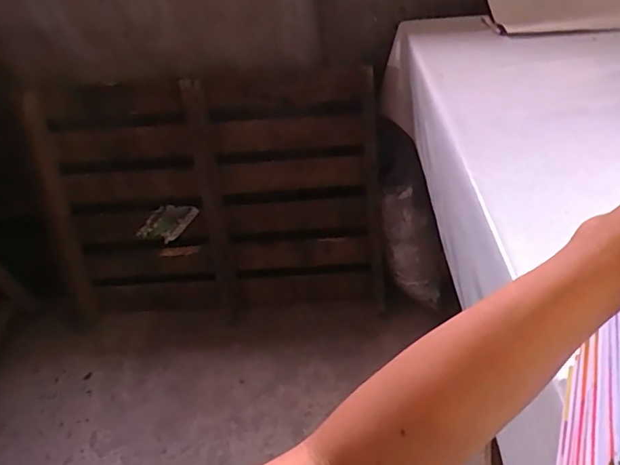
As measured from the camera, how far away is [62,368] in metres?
1.508

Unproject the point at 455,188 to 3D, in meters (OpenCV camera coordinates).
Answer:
(0.224, -0.068, 0.752)

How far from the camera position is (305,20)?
1274 millimetres

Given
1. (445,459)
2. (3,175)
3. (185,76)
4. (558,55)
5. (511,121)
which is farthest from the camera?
(3,175)

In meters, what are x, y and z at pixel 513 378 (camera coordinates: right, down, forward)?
(0.099, 0.071, 0.236)

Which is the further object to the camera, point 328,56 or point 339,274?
point 339,274

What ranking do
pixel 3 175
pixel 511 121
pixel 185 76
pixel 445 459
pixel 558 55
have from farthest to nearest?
pixel 3 175 → pixel 185 76 → pixel 558 55 → pixel 511 121 → pixel 445 459

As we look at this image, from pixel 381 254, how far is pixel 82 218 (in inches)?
34.66

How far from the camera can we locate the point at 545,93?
2.911 feet

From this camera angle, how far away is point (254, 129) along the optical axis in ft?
4.557

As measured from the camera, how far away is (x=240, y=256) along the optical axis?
1.537 metres

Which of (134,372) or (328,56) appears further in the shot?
(134,372)

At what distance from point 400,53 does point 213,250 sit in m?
0.785

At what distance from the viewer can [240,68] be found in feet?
4.209

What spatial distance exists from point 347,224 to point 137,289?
66.9 centimetres

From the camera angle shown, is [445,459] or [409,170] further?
[409,170]

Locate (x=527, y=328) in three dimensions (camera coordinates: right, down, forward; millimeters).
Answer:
(104, 46, 230)

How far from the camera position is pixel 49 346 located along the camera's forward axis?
1.516 meters

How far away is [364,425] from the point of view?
10.49 inches

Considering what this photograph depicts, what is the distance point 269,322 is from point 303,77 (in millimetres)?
727

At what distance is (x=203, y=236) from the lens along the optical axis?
1.531 metres

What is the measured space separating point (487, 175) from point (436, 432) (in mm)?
534

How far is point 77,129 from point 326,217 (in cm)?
72.1
